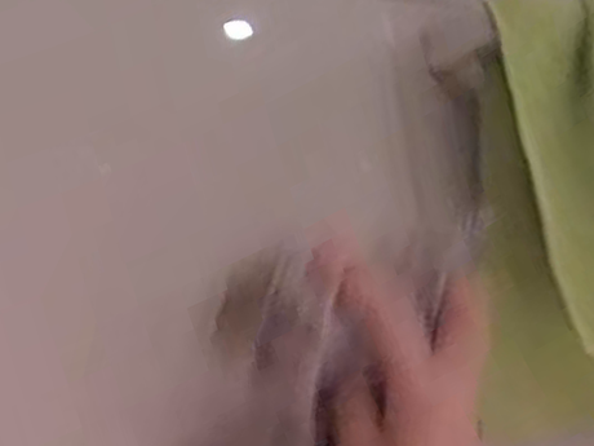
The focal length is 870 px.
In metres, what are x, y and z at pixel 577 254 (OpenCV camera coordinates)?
(0.142, 0.016, 0.467)

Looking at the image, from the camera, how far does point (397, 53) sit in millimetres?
558

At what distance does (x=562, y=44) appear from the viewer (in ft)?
1.73

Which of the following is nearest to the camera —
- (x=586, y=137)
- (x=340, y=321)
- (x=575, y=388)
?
(x=340, y=321)

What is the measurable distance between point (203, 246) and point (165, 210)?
3.5 centimetres

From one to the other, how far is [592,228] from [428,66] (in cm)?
14.3

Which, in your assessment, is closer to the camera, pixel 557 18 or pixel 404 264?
pixel 404 264

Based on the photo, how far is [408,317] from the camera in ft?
1.18

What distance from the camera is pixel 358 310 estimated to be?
0.35m

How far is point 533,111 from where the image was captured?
0.49m

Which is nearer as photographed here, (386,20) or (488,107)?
(488,107)

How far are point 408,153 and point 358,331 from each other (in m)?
0.21

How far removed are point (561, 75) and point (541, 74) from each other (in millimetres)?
13

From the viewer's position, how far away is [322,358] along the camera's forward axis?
0.34 m

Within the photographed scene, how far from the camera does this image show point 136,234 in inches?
22.36

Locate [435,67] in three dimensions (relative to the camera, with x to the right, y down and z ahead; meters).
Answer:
(0.082, -0.093, 0.544)

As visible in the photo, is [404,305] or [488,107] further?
[488,107]

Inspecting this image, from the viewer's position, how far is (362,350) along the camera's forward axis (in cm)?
34.9

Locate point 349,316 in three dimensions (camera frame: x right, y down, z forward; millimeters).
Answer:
(20, 37, 347)

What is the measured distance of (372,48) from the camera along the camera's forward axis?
56.9cm

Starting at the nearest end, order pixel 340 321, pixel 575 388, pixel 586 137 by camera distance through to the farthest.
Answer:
1. pixel 340 321
2. pixel 586 137
3. pixel 575 388

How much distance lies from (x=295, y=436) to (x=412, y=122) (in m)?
0.25

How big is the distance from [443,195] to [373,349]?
190 millimetres
